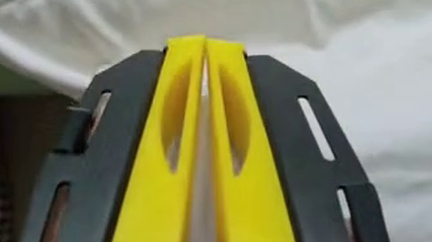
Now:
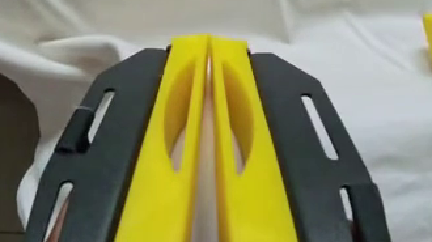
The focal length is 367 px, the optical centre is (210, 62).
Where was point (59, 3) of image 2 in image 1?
[108, 31]
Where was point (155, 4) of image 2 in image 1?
[191, 25]
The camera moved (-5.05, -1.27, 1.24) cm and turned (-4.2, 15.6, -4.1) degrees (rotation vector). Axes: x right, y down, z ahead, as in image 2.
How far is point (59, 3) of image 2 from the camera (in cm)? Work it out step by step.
Same point in image 1: (108, 31)
Lens distortion: too large to triangulate
Depth ~ 25.3 cm
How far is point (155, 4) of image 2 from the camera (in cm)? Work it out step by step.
Same point in image 1: (191, 25)
Lens distortion: small
Corrected for the turn = (191, 25) rotated by (4.2, -15.6, 4.1) degrees = (90, -10)
Parallax in x = 90 - 155 = -65 px
Pixels from centre = 90 - 210 = -120 px
Depth = (focal length * move right - pixels from centre * move ahead) / parallax = (367 * (-5.05) - (-120) * 1.24) / (-65) = (-1853.35 - (-148.8)) / (-65) = -1704.55 / (-65) = 26.2 cm
